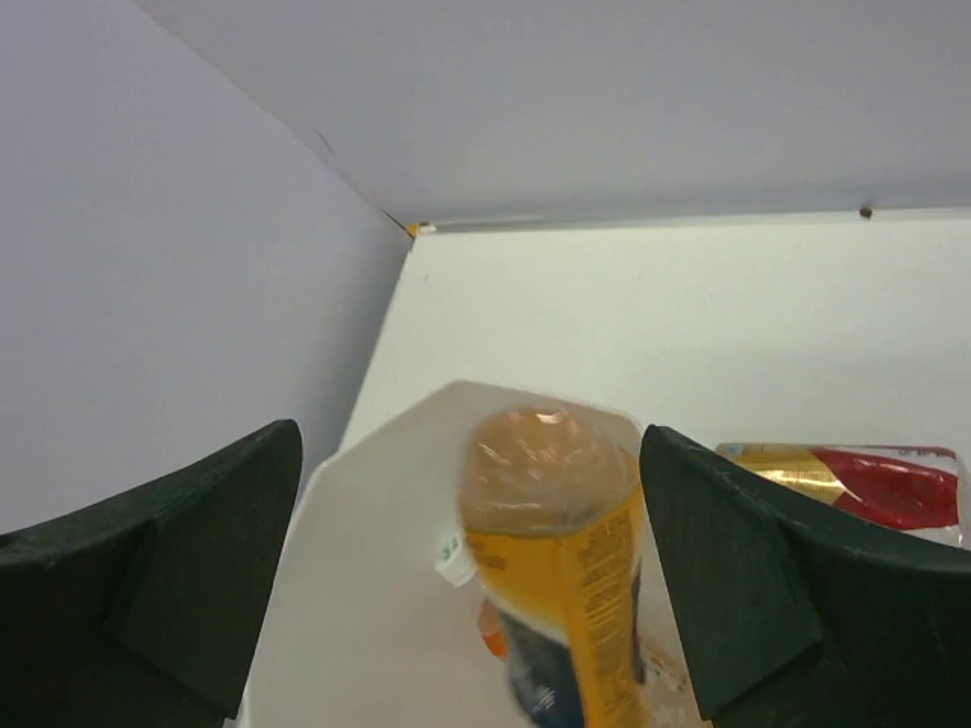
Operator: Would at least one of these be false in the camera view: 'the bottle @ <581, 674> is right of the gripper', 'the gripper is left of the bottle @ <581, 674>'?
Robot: No.
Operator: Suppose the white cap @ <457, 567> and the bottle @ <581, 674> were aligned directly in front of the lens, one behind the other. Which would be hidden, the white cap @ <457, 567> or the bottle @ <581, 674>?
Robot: The white cap.
